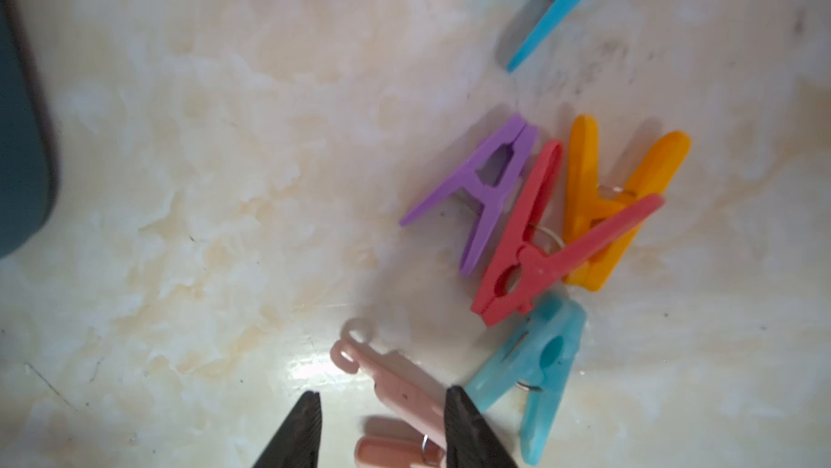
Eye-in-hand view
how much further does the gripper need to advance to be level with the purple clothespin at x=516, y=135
3.7 cm forward.
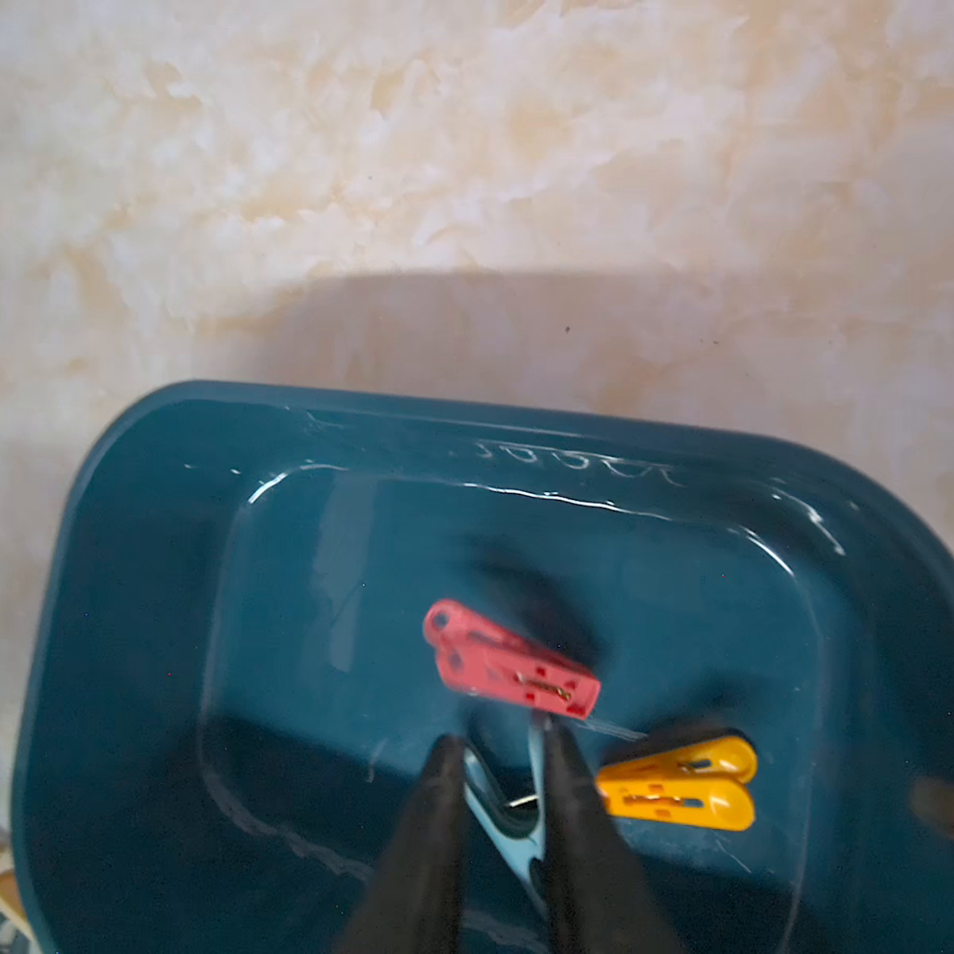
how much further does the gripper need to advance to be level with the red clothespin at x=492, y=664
6.3 cm forward.
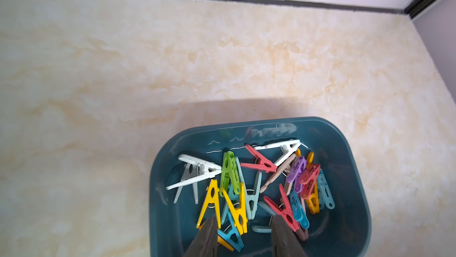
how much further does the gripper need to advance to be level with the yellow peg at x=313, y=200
12.5 cm forward.
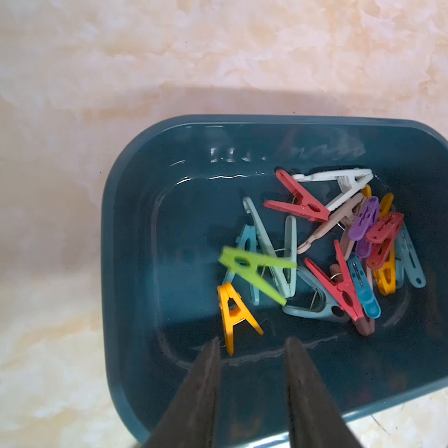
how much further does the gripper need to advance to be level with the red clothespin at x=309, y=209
12.3 cm forward.
